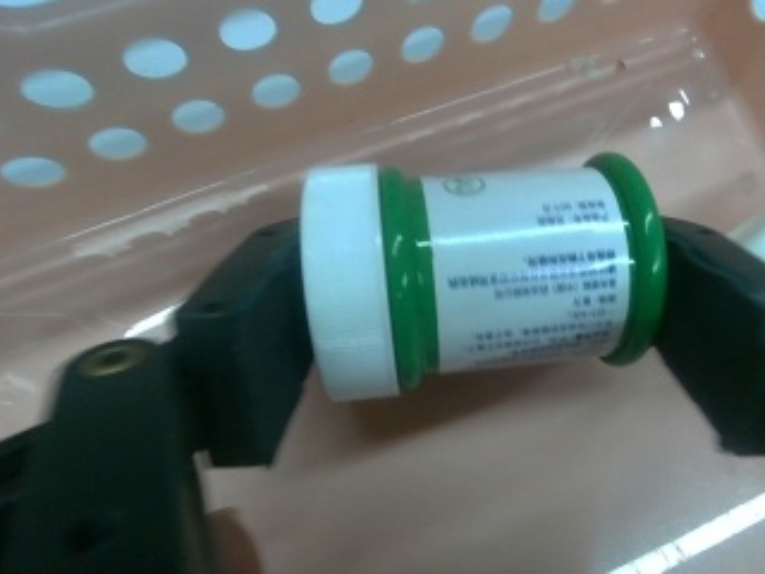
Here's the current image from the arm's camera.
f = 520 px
The real-world width of the white cap at [340, 218] is close to 0.012 meters.
From one end to the other, the white cap at [340, 218] is roughly 0.036 meters.
The z-distance from the camera to the green jar at [476, 269] is 0.074 meters.
